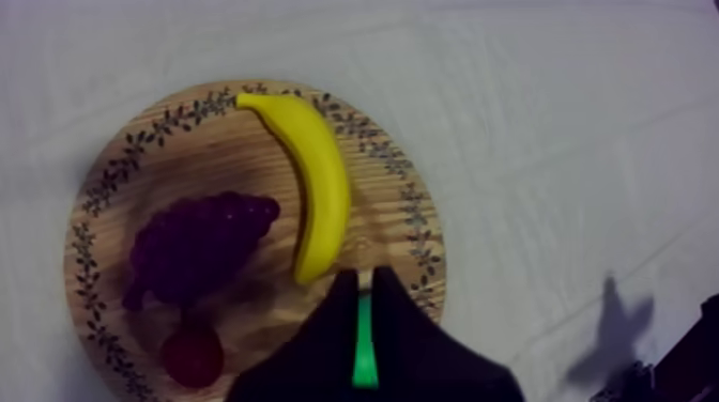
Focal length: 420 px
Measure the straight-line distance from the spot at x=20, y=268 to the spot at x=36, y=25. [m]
0.229 m.
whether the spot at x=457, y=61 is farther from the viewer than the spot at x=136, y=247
Yes.
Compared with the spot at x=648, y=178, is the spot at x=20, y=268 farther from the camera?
No.
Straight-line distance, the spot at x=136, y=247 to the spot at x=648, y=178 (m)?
0.584 m.
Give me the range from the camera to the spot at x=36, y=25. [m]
0.279 m.
